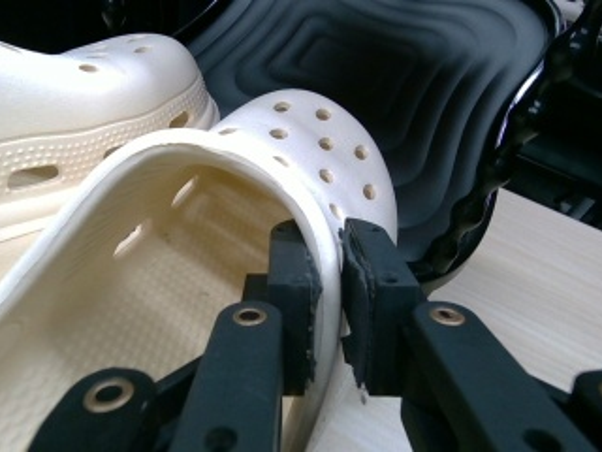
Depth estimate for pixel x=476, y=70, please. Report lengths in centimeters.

It's roughly 32.6 cm from the lens.

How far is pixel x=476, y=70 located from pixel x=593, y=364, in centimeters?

About 26.7 cm.

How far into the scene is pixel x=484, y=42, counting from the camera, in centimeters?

It's roughly 33.3 cm from the lens.

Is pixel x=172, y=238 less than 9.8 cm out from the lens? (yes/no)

no

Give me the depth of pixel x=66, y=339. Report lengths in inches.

Maybe 5.3 in.

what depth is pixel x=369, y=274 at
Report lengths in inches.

Looks like 3.2 in.

